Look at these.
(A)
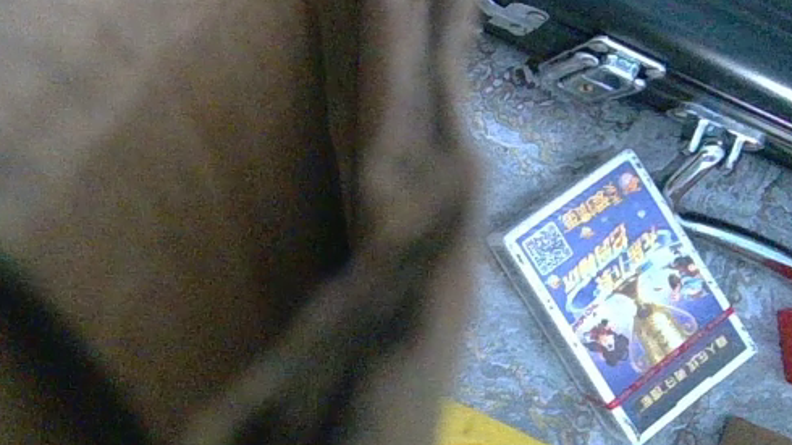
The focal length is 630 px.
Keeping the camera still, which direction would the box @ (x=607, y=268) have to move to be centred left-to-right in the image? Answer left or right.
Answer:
Left
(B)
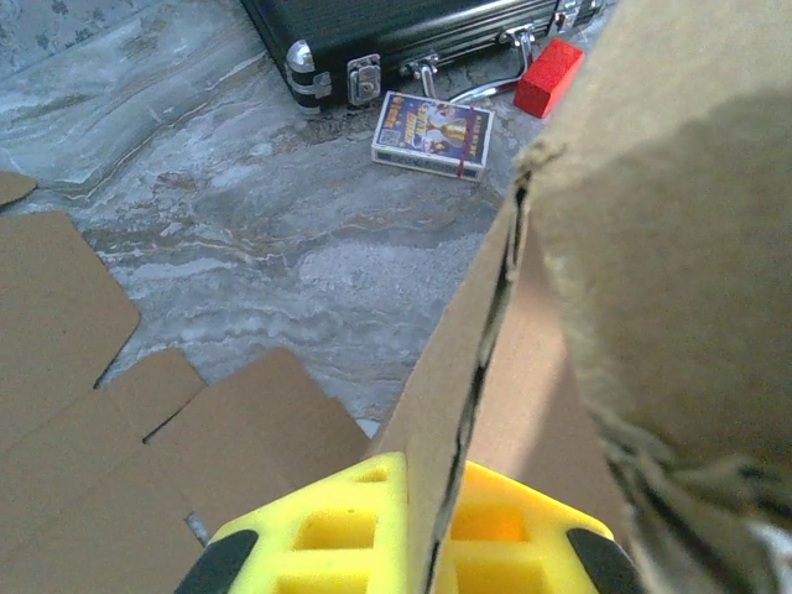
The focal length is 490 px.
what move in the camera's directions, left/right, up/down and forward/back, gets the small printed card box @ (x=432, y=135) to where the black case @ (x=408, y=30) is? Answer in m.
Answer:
0.018 m to the left / 0.076 m up / 0.013 m back
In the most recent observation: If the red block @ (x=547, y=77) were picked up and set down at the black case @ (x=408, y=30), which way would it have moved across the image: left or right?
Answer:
Left
